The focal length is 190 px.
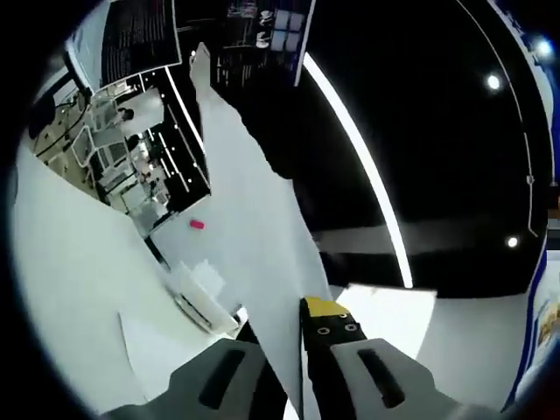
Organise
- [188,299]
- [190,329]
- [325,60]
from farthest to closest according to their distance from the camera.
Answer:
[325,60], [188,299], [190,329]

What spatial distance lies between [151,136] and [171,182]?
321.9cm

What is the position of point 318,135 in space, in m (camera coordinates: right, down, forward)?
(0.313, -1.027, 2.326)

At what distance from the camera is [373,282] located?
10.095ft

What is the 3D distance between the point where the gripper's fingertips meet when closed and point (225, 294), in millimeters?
1442

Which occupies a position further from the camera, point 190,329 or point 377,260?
point 377,260

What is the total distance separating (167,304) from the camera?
1.593 ft

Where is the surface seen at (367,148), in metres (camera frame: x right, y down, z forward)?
(0.705, -0.614, 1.626)

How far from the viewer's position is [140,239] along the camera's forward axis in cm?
74.7

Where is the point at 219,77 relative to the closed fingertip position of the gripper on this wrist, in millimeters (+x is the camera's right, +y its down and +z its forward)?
(-240, -473, 305)

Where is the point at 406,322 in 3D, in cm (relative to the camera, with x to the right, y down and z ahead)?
(158.8, 159.7, 191.9)

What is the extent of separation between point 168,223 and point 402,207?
8.030ft

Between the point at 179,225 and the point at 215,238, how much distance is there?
12.01 inches

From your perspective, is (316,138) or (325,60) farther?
(316,138)

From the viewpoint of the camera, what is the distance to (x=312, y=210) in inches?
123.64

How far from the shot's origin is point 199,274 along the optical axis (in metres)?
0.97

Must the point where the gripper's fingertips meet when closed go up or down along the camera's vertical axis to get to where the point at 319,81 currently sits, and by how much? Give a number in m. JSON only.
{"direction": "up", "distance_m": 1.292}

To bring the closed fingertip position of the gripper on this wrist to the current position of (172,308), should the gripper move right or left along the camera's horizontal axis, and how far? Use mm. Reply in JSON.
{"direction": "left", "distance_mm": 467}

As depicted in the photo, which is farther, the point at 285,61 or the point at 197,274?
the point at 197,274

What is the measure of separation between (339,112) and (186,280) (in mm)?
1775

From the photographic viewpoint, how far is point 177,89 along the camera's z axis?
340.2 cm

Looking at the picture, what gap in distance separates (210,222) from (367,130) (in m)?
1.88

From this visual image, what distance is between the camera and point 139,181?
3612mm

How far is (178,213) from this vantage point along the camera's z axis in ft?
3.79

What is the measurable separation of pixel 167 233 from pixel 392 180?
2.32 m

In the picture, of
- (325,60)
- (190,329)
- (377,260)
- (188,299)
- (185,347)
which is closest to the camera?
(185,347)

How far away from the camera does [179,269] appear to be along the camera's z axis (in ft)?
2.23
